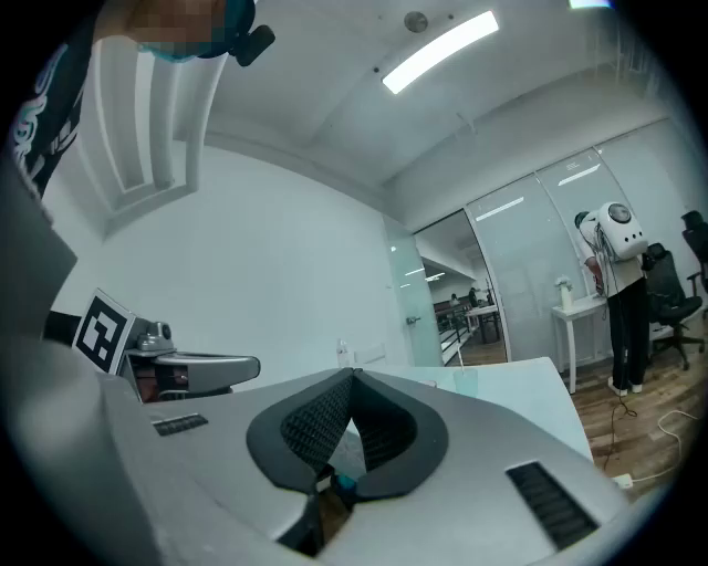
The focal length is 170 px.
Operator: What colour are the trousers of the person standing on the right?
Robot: The trousers are black.
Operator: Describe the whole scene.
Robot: A wide fisheye view looks past a grey gripper with black fingertips over a pale table in a white-walled room. On the right, a person wearing a white backpack-like device stands at a small white table with a vase, near black office chairs and frosted glass panels. An open glass door leads to another room, and part of another person is visible at the upper left.
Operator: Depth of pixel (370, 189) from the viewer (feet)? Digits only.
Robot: 8.5
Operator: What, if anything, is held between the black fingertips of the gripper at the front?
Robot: Nothing that can be clearly seen.
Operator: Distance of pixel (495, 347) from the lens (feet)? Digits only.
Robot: 8.8
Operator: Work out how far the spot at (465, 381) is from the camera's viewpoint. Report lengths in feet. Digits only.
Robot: 1.4
